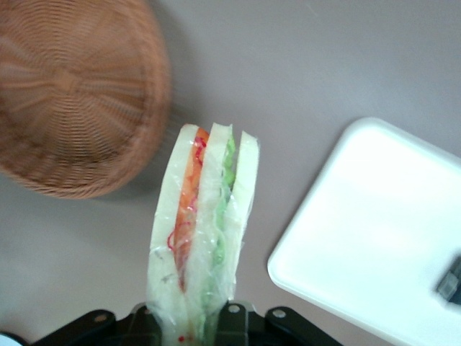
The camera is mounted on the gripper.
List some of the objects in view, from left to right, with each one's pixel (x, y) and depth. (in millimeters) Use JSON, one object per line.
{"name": "brown wicker basket", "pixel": [85, 86], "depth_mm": 366}
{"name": "white plastic tray", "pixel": [370, 244], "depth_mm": 387}

